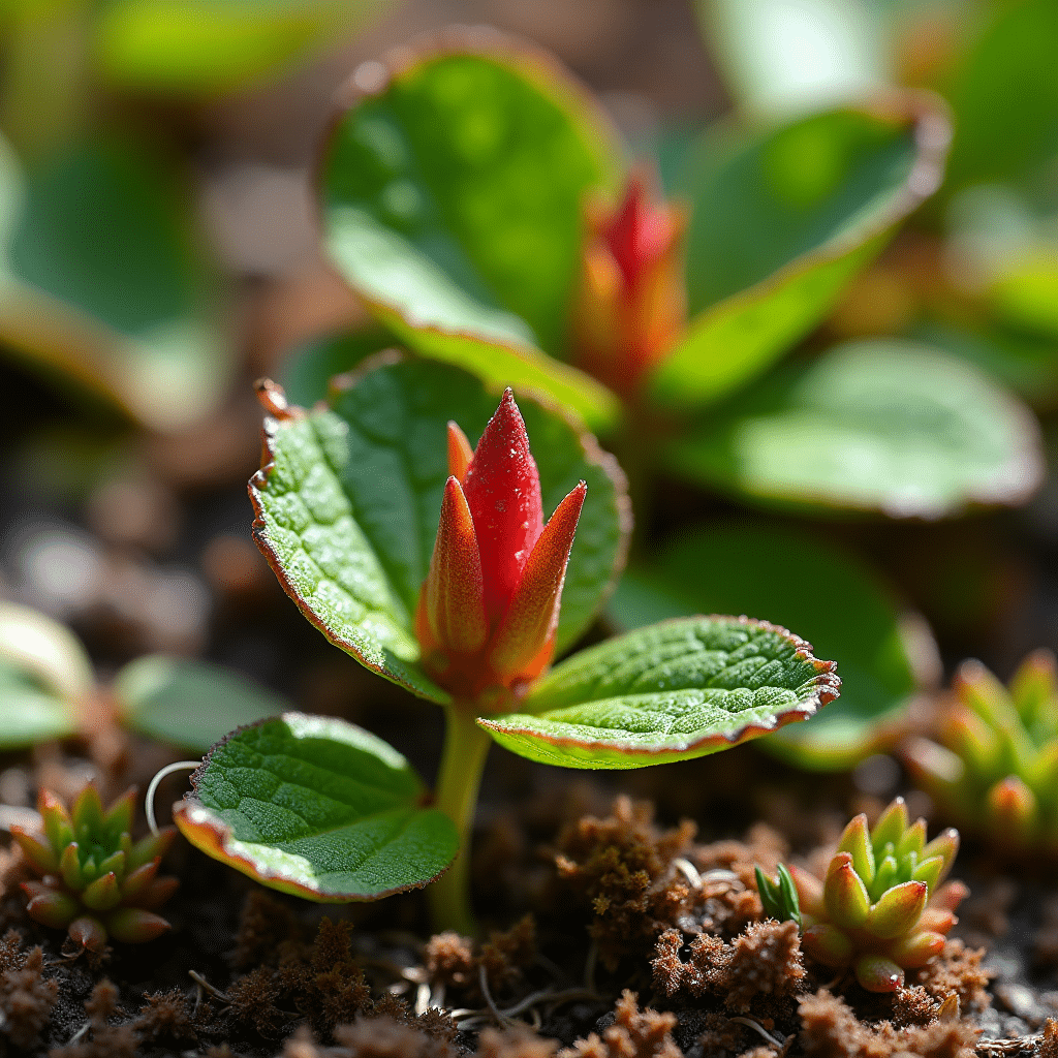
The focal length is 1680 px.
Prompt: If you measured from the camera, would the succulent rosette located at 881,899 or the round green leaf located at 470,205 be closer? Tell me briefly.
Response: The succulent rosette, it seems.

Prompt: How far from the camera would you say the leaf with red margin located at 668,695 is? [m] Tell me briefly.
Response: 0.083 m from the camera.

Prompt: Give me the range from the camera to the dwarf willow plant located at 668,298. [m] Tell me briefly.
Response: 0.112 m or so.

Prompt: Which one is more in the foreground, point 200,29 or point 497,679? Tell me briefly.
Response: Point 497,679.

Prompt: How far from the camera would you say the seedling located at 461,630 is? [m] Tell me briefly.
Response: Depth: 0.084 m.

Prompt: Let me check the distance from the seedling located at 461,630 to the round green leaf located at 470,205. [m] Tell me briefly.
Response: Estimated: 0.040 m.

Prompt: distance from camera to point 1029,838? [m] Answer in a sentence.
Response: Point 1029,838 sits about 0.100 m away.

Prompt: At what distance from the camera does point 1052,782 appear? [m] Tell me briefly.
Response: 0.099 m, roughly.

